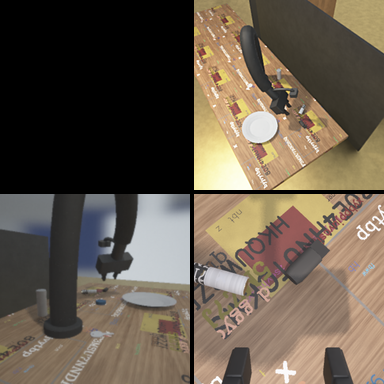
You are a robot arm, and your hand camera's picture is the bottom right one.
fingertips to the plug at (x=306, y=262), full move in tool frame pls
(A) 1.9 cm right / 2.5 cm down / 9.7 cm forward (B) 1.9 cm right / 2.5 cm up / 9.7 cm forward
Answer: B
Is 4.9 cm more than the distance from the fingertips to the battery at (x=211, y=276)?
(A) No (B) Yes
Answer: A
